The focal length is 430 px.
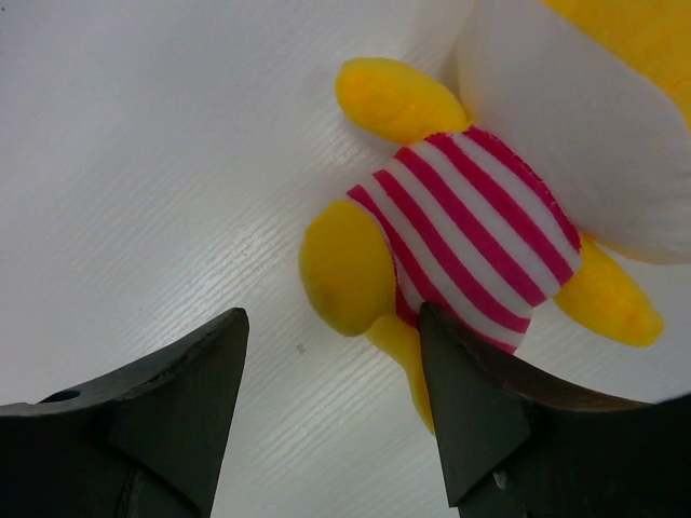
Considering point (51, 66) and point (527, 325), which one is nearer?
point (527, 325)

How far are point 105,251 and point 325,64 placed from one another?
139 mm

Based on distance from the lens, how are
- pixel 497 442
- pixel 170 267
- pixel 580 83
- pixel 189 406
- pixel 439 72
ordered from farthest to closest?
pixel 170 267 > pixel 439 72 > pixel 580 83 > pixel 189 406 > pixel 497 442

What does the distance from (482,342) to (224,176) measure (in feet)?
0.473

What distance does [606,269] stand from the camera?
0.144m

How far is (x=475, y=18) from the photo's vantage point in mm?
136

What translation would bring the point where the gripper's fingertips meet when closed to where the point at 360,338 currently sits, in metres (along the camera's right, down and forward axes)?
(0.011, 0.019, 0.064)

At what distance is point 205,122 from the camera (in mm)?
196

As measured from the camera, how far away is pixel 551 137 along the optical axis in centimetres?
12.5

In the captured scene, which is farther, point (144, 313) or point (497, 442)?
point (144, 313)

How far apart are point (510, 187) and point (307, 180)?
9.9 cm

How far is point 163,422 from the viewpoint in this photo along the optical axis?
83 millimetres

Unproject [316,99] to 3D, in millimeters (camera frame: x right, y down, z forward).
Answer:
(-14, -73, 192)

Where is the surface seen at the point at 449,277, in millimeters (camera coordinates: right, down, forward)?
(32, 5, 132)

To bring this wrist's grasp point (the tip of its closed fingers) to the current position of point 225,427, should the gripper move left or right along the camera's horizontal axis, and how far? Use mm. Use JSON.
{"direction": "left", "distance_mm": 30}

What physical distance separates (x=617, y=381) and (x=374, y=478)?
135 mm

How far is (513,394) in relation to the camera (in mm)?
73

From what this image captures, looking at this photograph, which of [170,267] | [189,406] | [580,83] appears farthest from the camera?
[170,267]

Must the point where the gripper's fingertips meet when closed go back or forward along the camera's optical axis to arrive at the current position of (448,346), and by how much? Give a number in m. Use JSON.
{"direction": "back", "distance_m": 0.038}

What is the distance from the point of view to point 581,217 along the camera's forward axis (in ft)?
0.432

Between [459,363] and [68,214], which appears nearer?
[459,363]

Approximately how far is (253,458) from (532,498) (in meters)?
0.194

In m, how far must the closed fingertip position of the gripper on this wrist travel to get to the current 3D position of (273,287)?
0.068

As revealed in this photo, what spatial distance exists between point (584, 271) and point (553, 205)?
2.8 centimetres

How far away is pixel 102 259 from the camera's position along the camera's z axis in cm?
21.0

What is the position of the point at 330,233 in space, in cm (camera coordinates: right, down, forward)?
(-0.5, -0.9, 13.4)

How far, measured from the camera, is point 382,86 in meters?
0.135
